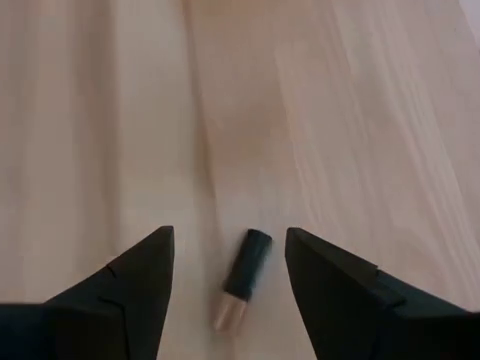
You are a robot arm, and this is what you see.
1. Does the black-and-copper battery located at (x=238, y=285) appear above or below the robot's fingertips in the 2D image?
below
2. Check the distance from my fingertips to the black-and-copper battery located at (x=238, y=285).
2 inches
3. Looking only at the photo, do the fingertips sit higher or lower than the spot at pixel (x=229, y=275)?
higher
